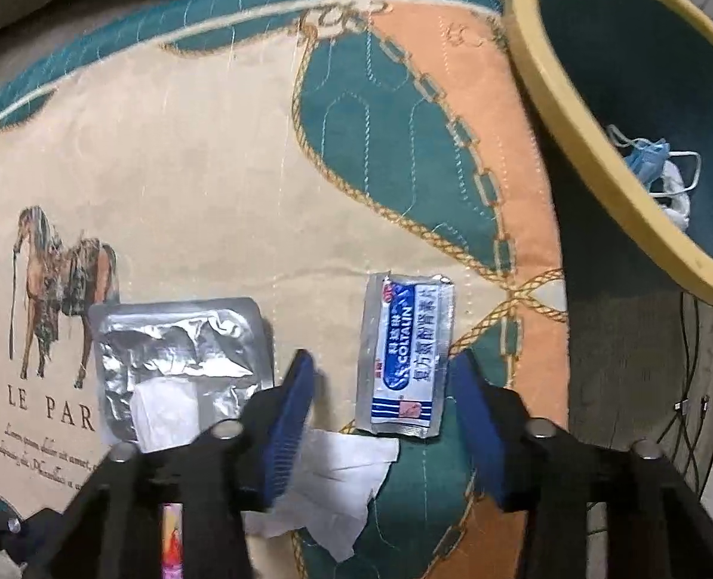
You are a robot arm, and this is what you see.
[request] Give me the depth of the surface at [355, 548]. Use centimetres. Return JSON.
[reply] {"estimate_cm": 11.7}
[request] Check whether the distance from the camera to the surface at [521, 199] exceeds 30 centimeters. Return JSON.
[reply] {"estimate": false}
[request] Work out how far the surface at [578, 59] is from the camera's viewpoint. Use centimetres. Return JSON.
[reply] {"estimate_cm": 22.6}
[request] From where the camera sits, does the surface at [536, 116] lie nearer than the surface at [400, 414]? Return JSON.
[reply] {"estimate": false}
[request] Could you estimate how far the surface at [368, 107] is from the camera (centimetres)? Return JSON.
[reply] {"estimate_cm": 14.7}
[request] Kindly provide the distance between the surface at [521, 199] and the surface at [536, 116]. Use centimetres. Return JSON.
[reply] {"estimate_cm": 4.6}
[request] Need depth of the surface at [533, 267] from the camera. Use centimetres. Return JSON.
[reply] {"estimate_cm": 13.1}
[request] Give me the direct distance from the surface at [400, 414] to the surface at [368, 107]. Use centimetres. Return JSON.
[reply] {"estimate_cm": 12.6}
